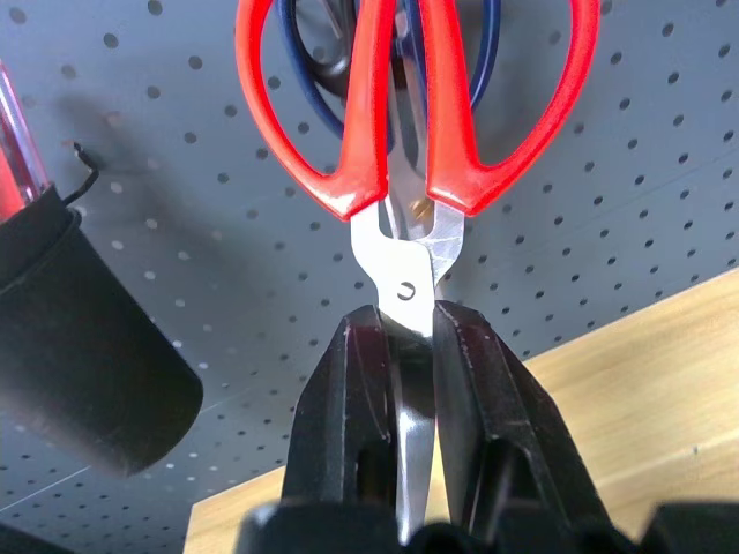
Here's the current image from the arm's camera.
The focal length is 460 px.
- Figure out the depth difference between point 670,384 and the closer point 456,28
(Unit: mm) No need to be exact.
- 175 mm
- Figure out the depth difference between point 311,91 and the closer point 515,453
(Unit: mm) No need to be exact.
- 119 mm
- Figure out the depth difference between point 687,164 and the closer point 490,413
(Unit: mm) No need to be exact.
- 187 mm
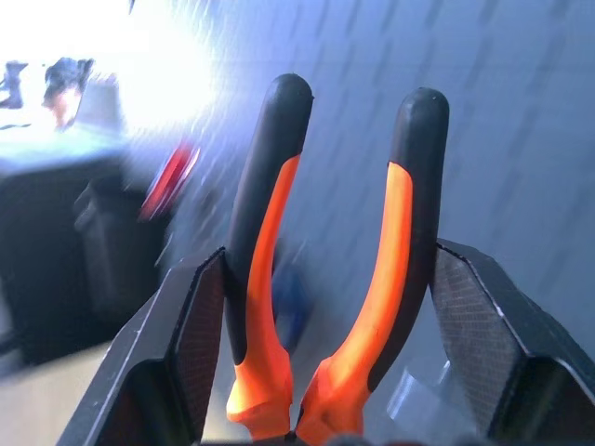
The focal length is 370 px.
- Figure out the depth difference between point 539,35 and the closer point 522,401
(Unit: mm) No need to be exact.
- 69 mm
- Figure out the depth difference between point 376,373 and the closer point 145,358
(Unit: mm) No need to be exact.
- 29 mm
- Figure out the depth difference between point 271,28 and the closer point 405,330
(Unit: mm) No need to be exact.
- 147 mm
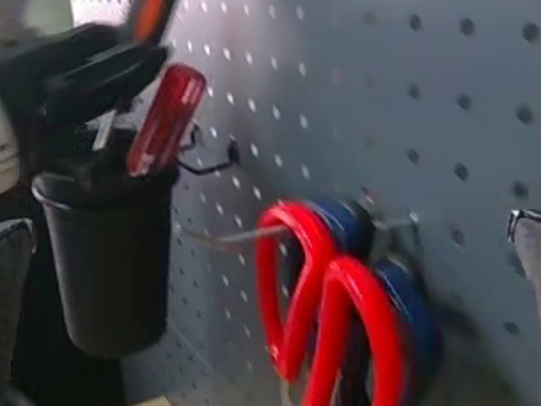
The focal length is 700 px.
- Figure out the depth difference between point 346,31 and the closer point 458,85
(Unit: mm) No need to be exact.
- 47 mm
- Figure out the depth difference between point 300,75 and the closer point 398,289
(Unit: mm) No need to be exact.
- 48 mm
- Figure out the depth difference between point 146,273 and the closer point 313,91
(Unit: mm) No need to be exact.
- 67 mm
